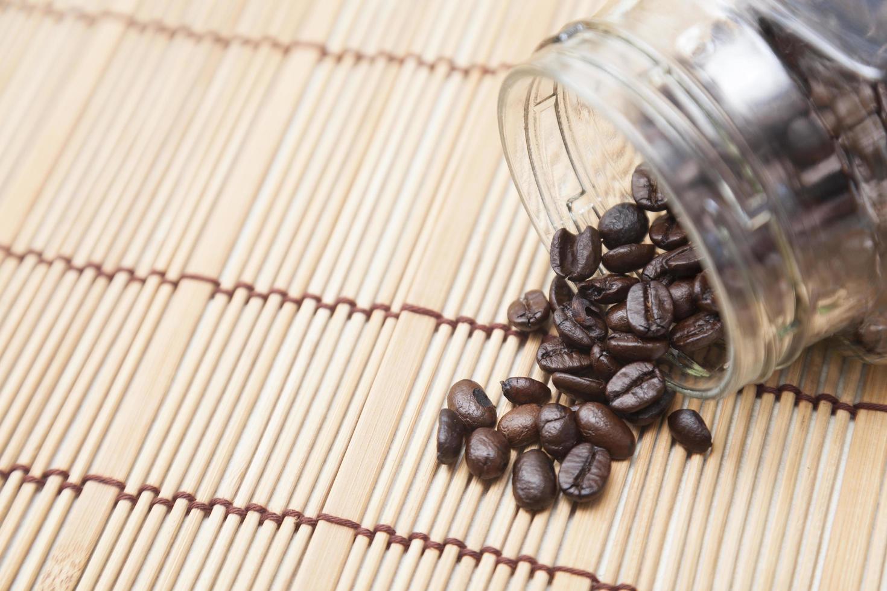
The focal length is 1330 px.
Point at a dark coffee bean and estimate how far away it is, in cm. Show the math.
Pixel: (605, 430)
Opposite edges: (579, 407), (633, 453)
Size in pixels = √((633 - 579)² + (453 - 407)²) = 71 px
True size ≈ 1.2 cm
Depth = focal length · true size / size in pixels = 1330 · 1.2 / 71 = 22.5 cm
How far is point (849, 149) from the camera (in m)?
0.203
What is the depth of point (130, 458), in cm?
24.0
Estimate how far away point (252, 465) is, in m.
0.237
